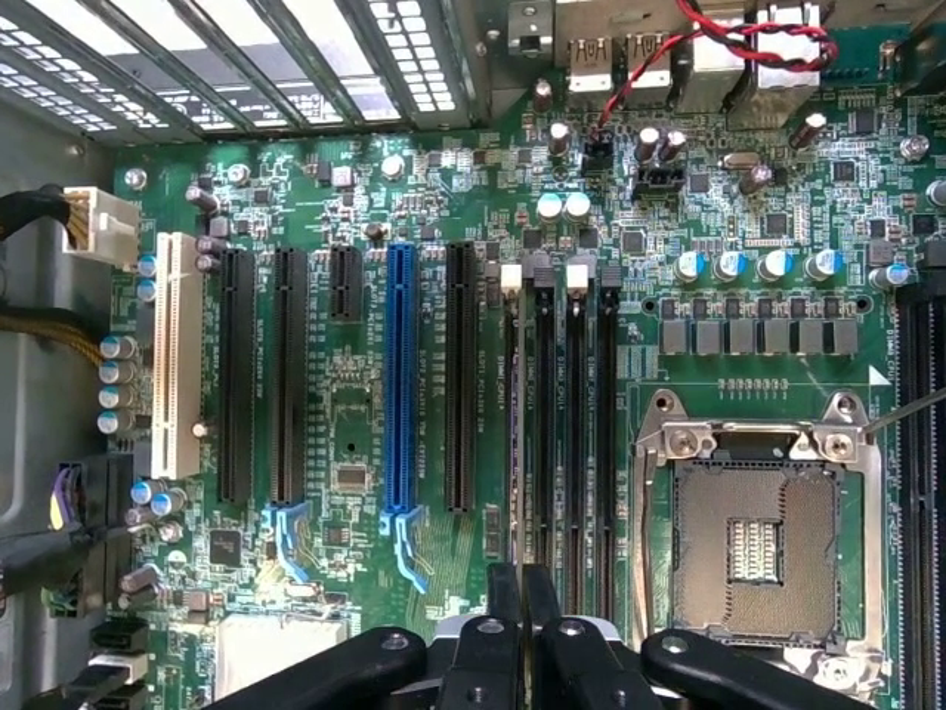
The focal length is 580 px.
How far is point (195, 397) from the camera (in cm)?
21.1
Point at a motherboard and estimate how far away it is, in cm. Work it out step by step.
Location: (547, 339)
Endpoints: (107, 369), (927, 369)
Size in the image = 927 - 107 = 820 px
Actual size ≈ 27.8 cm
Distance from the camera = focal length × actual size / size in the image = 580 × 27.8 / 820 = 19.7 cm
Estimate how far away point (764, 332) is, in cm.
18.5
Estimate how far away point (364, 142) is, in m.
0.210
